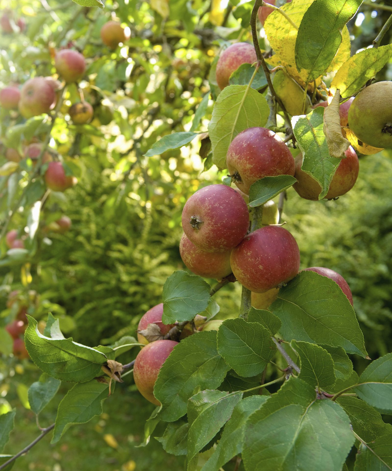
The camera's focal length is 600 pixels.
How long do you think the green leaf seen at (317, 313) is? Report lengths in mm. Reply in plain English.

89 mm or so.

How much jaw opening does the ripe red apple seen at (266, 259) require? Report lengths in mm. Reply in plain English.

About 62 mm.

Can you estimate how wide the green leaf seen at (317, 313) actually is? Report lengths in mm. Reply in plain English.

It measures about 55 mm.

